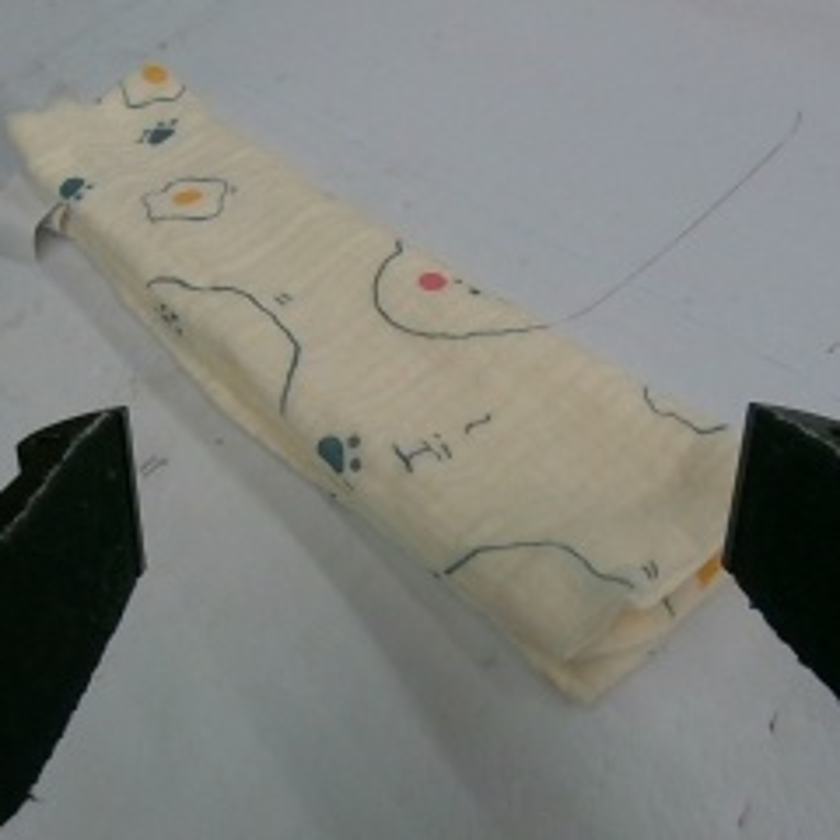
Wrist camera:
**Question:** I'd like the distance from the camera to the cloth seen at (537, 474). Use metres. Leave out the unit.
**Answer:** 0.17

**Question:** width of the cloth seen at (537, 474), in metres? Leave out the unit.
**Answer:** 0.07

